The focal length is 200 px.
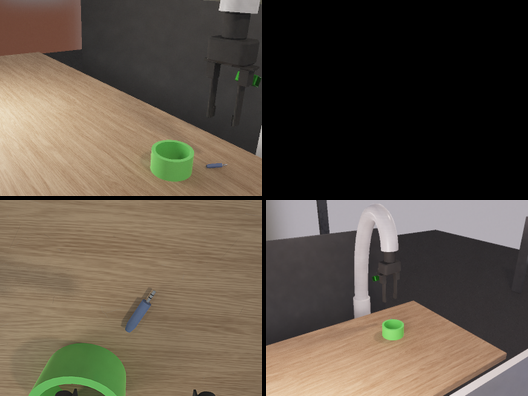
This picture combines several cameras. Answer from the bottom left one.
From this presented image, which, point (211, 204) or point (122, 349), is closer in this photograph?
point (211, 204)

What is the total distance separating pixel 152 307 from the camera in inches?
7.77

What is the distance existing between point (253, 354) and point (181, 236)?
15.4cm

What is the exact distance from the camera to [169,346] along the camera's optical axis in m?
0.215

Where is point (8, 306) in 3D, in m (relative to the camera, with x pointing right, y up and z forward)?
(-0.122, -0.009, 0.198)

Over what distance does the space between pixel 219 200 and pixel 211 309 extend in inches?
3.86

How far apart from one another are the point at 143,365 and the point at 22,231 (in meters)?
0.180

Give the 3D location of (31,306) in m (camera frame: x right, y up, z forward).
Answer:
(-0.099, -0.008, 0.198)

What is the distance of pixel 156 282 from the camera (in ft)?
0.615

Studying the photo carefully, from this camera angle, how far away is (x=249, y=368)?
0.742ft

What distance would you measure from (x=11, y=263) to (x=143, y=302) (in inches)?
4.93

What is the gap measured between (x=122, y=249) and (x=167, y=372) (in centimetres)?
14.9

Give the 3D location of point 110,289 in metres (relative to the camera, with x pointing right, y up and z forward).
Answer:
(-0.019, 0.008, 0.190)

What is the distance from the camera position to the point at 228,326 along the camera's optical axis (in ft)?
0.674

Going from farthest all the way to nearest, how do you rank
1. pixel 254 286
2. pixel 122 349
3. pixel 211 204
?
pixel 122 349
pixel 254 286
pixel 211 204

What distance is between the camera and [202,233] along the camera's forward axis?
6.70 inches

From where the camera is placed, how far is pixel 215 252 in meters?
0.176

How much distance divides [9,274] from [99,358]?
0.117 metres

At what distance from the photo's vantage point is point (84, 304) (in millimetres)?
196

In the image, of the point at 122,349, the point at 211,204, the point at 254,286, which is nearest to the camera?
the point at 211,204

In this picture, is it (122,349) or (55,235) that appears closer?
(55,235)

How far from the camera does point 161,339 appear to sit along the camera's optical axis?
0.212m
